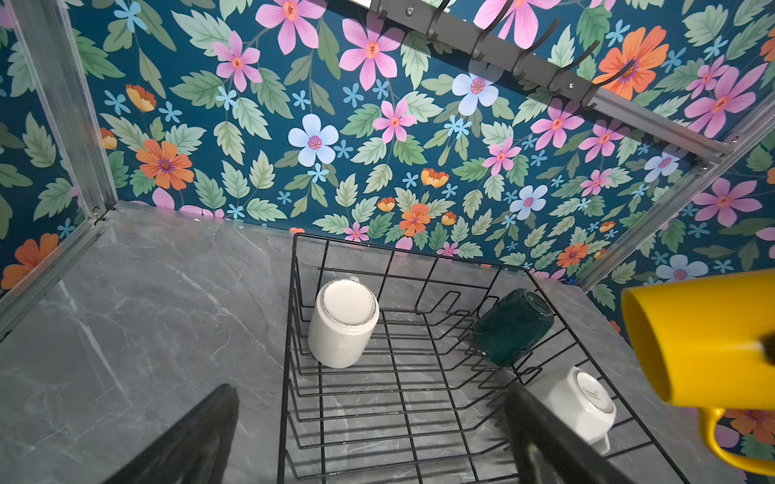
In this wrist-cam shot, should you move up or down to point straight at the rack at [399, 417]?
down
The white mug at [345, 315] within 160 millimetres of the fingers' ends? Return a boolean.
false
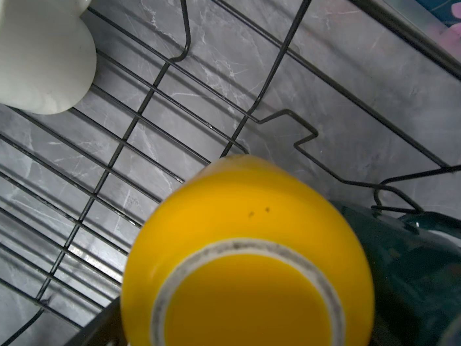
In this wrist-cam shot, should you move up or down to point straight at the white mug at [7, 46]?
up
The dark green mug at [454, 313] within 210 millimetres of the fingers' ends? Return a boolean.
true
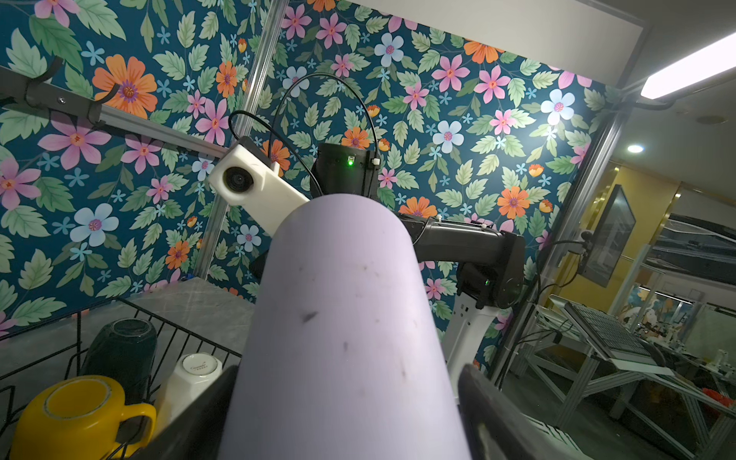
In this wrist-cam shot, should you move up or down to point straight at the glossy yellow mug at [73, 417]?
down
The dark green mug at [121, 353] within 300 millimetres of the fingers' ends? Return a boolean.
false
